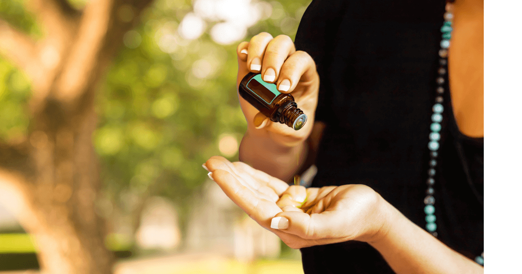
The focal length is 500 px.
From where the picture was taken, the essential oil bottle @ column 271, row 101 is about 0.40 m away.
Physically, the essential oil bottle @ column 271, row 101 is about 0.06 m in length.
